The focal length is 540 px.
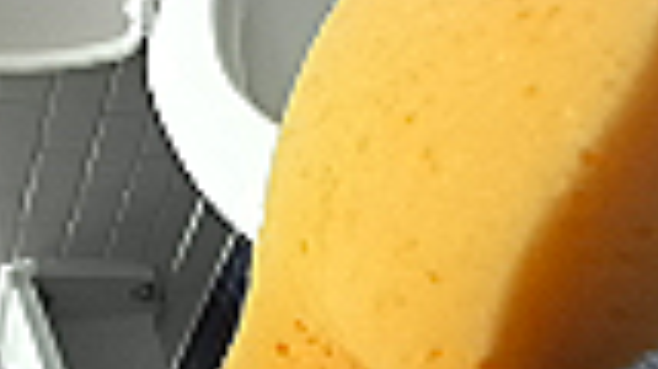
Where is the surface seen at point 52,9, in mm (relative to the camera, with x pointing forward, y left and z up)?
(478, 242, 154)

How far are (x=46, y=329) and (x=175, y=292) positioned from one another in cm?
38.2

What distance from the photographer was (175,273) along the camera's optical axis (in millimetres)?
1201

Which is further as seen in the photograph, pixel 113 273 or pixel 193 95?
pixel 113 273

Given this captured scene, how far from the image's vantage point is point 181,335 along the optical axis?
4.381 ft

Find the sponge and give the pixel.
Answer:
(525, 156)

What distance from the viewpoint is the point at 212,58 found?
1.465ft

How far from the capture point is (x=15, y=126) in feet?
2.653

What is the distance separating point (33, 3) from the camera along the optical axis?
0.470 meters

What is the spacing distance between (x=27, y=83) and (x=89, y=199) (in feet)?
0.812

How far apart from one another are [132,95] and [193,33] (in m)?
0.472

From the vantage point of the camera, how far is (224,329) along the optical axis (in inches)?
48.24

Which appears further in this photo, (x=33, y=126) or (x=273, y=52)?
(x=33, y=126)

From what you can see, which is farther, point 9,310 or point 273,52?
point 9,310

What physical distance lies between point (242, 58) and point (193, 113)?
0.242ft

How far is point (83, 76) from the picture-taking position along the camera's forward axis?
821mm

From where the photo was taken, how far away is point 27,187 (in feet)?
2.887

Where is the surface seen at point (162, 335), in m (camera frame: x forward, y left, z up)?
(1.296, 0.395, -0.360)
